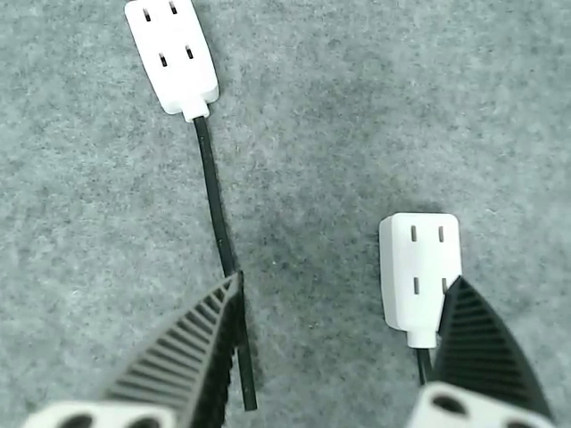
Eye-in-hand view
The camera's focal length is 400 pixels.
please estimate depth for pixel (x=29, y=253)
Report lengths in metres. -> 0.173 m or so.
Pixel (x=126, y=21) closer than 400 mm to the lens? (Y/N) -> Y
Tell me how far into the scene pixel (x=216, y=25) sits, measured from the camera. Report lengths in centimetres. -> Close to 18.7 cm.
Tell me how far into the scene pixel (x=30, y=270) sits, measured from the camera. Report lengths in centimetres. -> Somewhere near 17.3 cm.
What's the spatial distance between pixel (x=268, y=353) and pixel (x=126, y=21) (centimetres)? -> Roughly 16.0 cm in a straight line.
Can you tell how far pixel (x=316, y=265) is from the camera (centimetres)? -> It's 18.3 cm away.
